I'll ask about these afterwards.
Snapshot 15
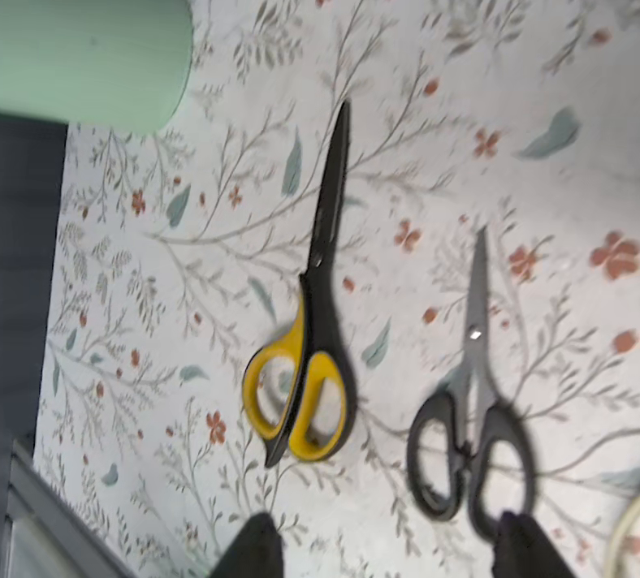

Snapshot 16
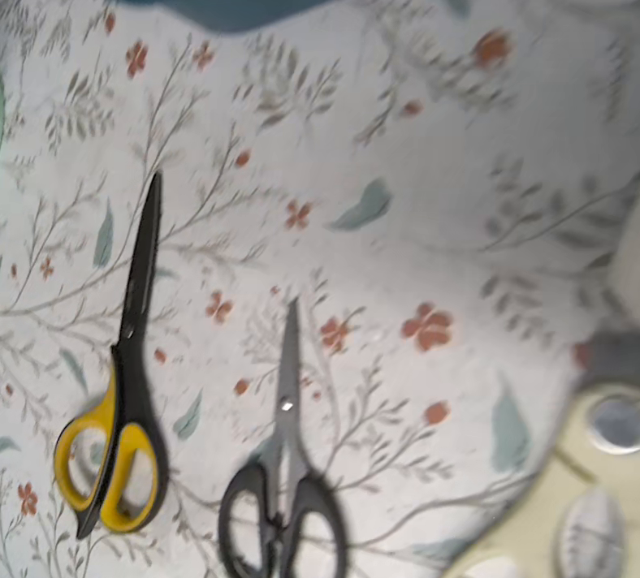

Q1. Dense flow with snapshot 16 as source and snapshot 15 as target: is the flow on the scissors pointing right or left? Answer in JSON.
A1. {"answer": "right"}

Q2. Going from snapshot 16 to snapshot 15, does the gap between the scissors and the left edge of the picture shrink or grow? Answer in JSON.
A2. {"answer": "grow"}

